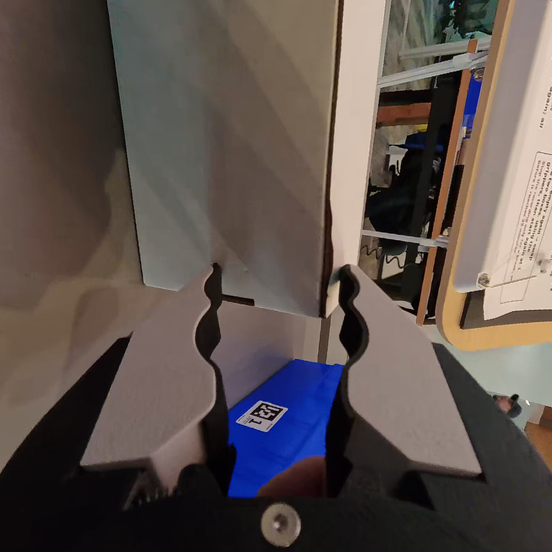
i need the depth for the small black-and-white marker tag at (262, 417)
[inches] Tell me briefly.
Depth: 10.5 in.
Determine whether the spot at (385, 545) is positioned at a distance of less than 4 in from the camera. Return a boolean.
true
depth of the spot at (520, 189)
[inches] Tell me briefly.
Somewhere near 10.6 in.
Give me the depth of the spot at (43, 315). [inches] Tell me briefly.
Maybe 5.4 in.
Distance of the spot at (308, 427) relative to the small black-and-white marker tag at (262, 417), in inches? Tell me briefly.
approx 1.6 in
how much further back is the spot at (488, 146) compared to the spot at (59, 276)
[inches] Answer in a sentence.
The gap is 4.4 in.
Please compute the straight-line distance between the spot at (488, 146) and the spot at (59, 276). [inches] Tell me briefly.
Just about 11.6 in.
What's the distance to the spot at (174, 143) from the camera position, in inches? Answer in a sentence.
The spot at (174, 143) sits about 5.8 in away.
